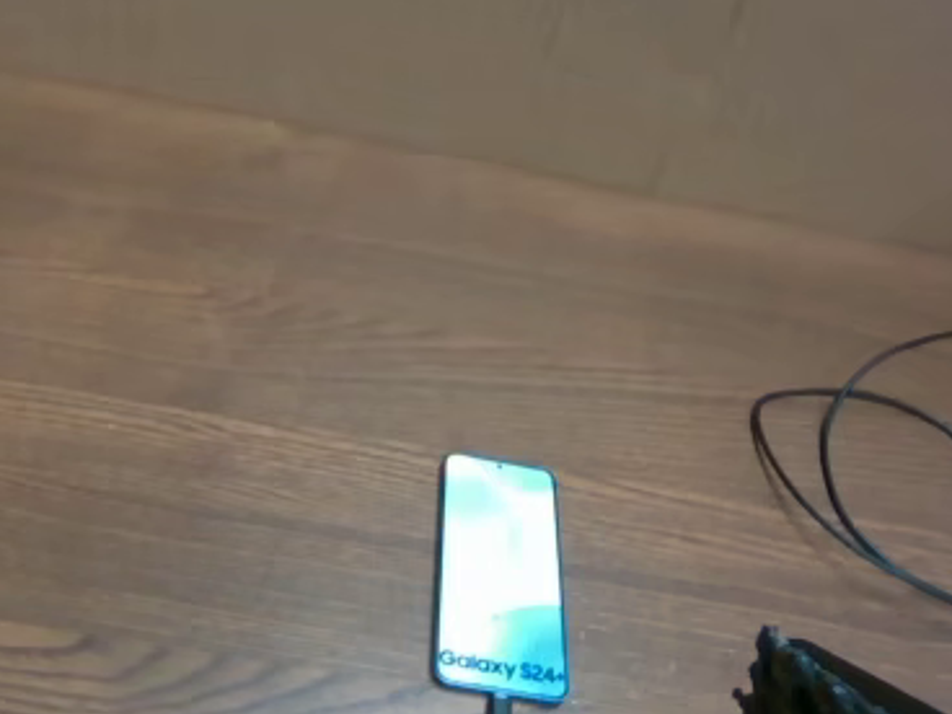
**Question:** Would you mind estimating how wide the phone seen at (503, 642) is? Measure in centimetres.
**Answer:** 7.4 centimetres

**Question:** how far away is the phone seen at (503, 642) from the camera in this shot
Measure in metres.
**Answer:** 0.468 metres

